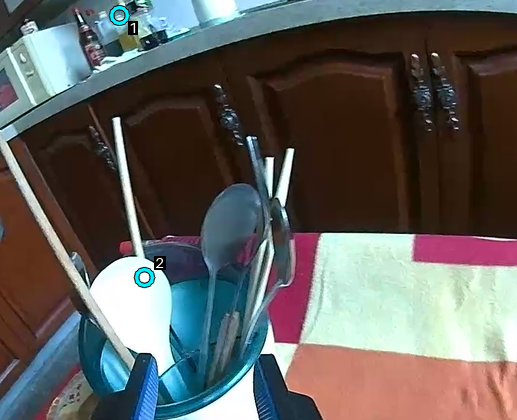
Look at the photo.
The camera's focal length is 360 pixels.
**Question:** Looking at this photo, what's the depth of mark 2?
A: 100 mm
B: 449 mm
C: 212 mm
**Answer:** C

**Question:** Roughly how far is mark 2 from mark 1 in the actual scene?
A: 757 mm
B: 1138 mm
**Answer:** B

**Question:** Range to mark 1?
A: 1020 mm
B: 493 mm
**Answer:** A

